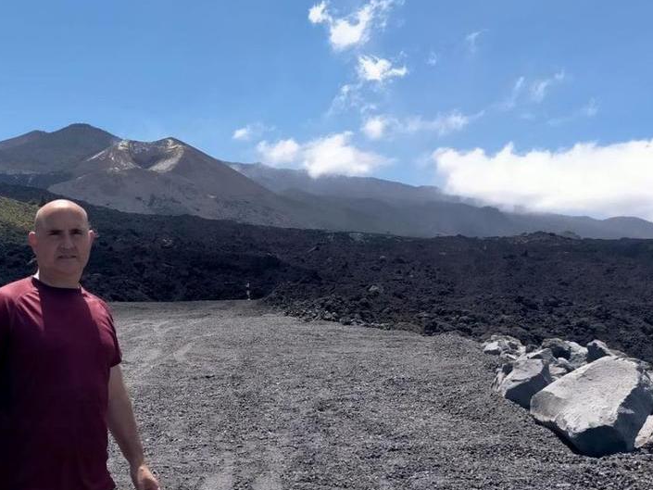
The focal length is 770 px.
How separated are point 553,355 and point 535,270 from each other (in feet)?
59.9

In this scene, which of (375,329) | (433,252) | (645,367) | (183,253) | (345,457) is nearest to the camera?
(345,457)

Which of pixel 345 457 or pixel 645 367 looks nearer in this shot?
pixel 345 457

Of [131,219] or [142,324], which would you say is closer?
[142,324]

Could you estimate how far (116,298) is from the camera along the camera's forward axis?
2158 centimetres

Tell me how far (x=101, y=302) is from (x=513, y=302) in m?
18.9

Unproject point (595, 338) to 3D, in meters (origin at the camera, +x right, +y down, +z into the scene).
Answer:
(5.35, 1.88, 16.18)

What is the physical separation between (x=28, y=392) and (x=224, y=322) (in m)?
15.0

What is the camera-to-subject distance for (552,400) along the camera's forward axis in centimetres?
829

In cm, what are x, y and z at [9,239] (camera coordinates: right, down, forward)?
(-1342, -24, 3149)

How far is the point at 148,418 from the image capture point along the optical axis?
8558mm

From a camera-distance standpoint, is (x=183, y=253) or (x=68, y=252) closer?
(x=68, y=252)

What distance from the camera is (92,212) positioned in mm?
45730

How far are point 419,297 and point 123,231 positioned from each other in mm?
20016

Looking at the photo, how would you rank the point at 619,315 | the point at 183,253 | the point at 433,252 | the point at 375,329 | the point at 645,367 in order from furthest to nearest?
the point at 433,252, the point at 183,253, the point at 619,315, the point at 375,329, the point at 645,367

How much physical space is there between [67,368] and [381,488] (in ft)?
14.1

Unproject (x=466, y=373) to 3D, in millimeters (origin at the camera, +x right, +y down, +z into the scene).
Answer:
(1944, 1811, 11104)

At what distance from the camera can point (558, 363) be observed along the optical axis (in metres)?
10.4

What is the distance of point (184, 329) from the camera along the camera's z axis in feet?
52.7

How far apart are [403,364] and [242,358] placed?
256cm

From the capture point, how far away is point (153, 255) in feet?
89.6

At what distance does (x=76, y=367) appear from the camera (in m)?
2.63

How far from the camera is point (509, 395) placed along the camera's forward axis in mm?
9196
